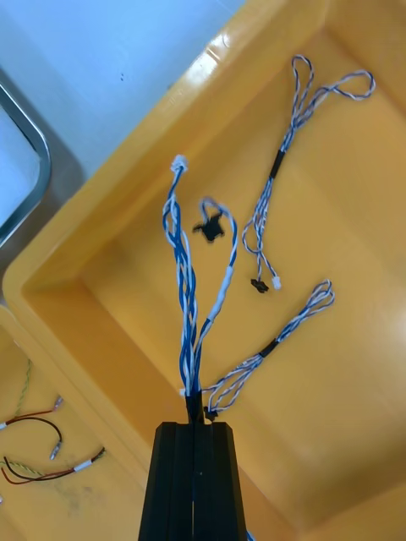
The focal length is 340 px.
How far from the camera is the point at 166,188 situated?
262mm

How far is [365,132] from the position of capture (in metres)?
0.223

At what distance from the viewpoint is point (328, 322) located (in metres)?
0.250

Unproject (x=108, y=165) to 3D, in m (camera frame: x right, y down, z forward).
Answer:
(-0.053, -0.064, 0.203)

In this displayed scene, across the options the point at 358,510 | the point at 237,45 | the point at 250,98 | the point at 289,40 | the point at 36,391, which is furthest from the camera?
the point at 36,391

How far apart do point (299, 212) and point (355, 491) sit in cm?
23.2

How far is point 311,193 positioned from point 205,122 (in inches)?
3.54

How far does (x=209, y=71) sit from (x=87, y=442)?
0.331 meters

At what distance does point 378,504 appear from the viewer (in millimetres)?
261

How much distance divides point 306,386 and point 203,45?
270 mm

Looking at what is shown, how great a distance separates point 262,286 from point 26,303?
0.558 feet

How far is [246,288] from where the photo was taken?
0.260m

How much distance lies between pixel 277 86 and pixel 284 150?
1.74 inches

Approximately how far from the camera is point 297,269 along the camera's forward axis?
249 millimetres

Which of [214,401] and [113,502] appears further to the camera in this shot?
[113,502]

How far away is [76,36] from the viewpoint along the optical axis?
260 millimetres

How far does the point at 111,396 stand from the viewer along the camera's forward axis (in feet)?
0.782

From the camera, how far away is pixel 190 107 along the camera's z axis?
191mm

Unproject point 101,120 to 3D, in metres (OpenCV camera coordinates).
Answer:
(-0.076, -0.121, 0.267)

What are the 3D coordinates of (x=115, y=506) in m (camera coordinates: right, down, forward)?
(-0.080, 0.236, 0.329)

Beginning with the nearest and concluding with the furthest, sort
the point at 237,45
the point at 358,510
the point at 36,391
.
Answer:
the point at 237,45 < the point at 358,510 < the point at 36,391

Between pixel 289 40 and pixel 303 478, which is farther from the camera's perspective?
pixel 303 478

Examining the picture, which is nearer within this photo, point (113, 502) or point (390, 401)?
point (390, 401)
